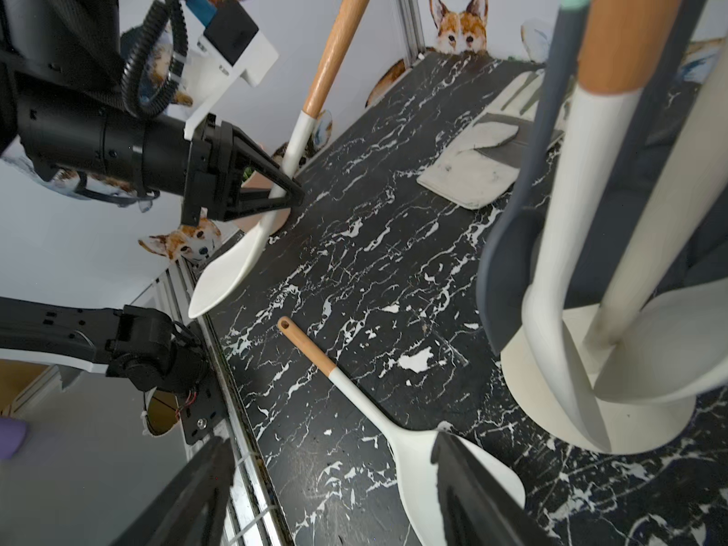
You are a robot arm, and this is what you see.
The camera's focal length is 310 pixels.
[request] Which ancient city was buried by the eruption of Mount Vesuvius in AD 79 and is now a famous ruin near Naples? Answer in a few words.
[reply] Pompeii
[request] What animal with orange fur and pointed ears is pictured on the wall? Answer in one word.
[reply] Fox
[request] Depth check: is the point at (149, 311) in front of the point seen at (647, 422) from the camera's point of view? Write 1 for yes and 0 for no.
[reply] 0
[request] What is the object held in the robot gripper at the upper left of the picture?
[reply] A white utensil with a wooden handle
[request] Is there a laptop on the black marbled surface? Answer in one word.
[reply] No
